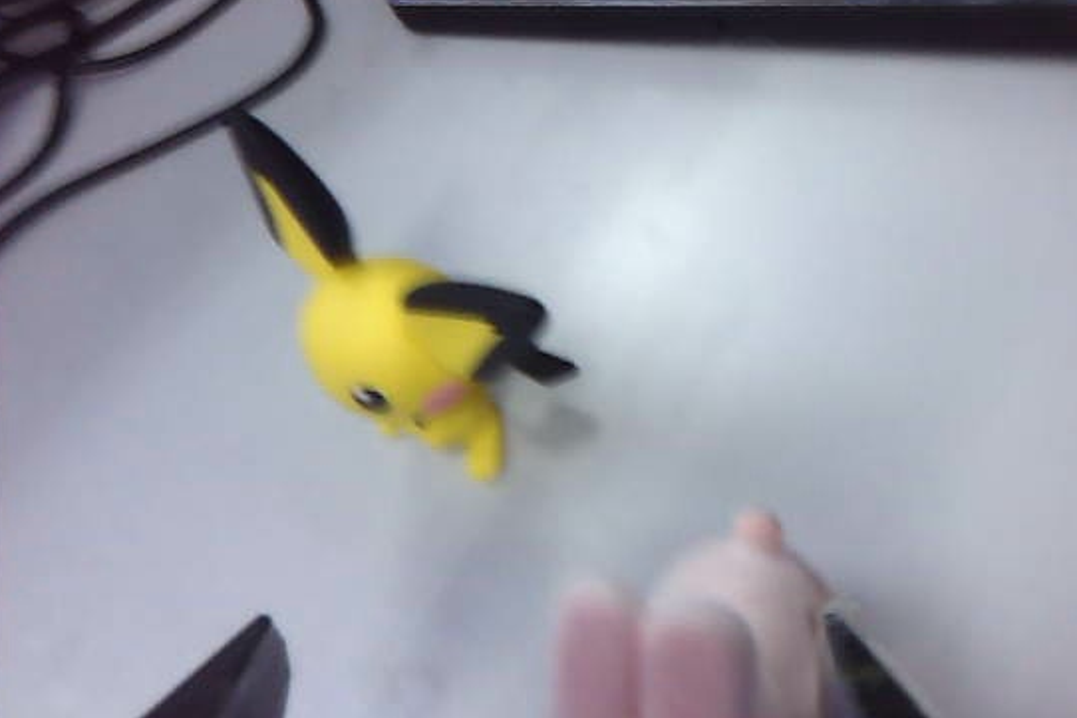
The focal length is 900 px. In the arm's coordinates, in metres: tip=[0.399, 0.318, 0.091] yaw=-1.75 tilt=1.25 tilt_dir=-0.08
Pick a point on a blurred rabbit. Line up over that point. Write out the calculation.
Blurred rabbit: pixel (712, 655)
Spot straight below the gripper: (548, 623)
Offset right in the picture ≈ 0.017 m
Offset up in the picture ≈ -0.004 m
Picture right, in the arm's axes = (cos(yaw), sin(yaw)) = (cos(-1.75), sin(-1.75)) = (-0.178, -0.984)
Picture up, in the arm's axes = (-sin(yaw), cos(yaw)) = (0.984, -0.178)
Move = offset right × picture right + offset up × picture up = 0.017 × (-0.178, -0.984) + (-0.004) × (0.984, -0.178) = (-0.007, -0.016) m
Target = tip + move = (0.399, 0.318) + (-0.007, -0.016) = (0.392, 0.302) m
Distance to move = √((-0.007)² + (-0.016)²) = 0.017 m
Already lined up (within 0.02 m)? 0.017 < 0.02, so yes
